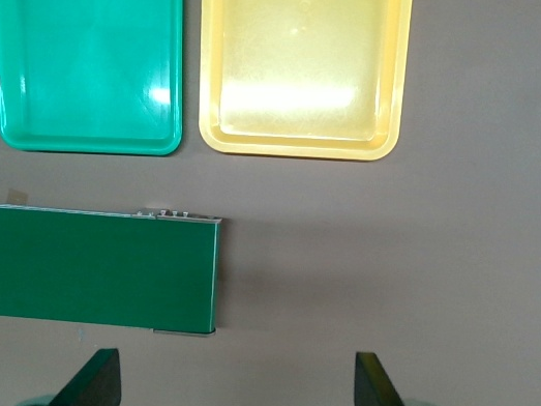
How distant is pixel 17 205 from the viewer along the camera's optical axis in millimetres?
526

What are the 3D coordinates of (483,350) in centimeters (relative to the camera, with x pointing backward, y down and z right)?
(-58.6, 21.9, 31.7)

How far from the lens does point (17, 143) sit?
0.545m

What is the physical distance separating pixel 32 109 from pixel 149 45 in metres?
0.190

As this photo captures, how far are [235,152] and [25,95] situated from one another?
0.310 metres

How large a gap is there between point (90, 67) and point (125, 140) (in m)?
0.109

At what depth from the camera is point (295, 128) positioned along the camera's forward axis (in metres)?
0.558

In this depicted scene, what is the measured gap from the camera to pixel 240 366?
0.599 metres

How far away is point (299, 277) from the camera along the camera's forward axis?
1.901 ft

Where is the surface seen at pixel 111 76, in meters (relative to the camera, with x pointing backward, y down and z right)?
(-0.554, -0.175, -0.220)

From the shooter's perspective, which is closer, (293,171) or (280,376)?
(293,171)

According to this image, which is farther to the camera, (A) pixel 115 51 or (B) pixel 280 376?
(B) pixel 280 376

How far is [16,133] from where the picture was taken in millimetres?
554

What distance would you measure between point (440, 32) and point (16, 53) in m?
0.576

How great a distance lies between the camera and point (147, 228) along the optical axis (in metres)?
0.511

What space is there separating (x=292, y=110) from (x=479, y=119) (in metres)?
0.255

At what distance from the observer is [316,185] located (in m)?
0.563

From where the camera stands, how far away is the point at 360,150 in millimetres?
538

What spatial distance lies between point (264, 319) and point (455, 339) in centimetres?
28.5

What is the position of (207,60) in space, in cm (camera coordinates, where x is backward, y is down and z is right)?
(-52.9, -18.6, -8.3)
